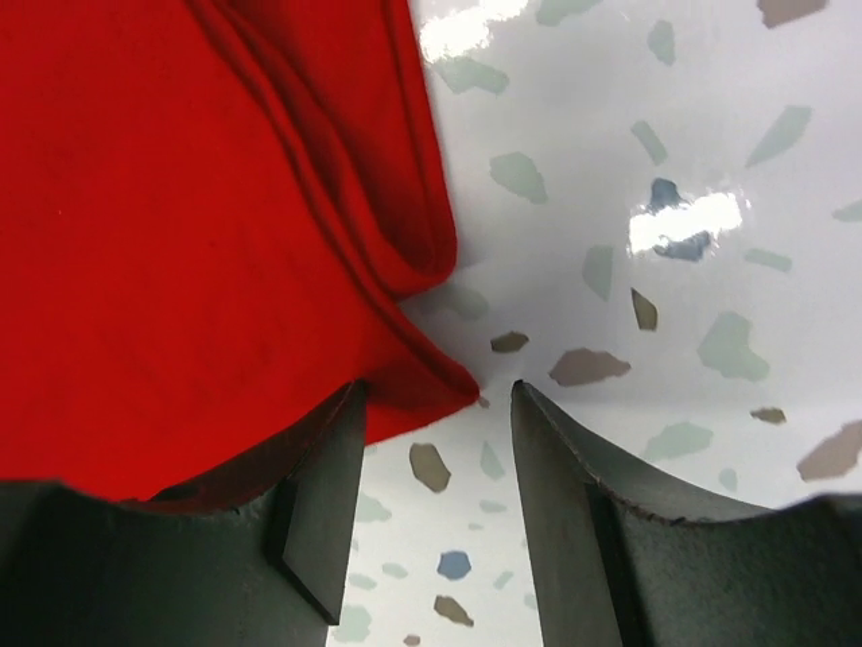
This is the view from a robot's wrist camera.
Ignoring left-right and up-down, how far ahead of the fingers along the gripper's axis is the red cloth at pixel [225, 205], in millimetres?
Approx. 31 mm

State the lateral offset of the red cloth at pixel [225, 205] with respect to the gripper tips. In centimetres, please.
Left by 5.5 cm

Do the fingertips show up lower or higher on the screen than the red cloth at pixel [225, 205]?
Lower

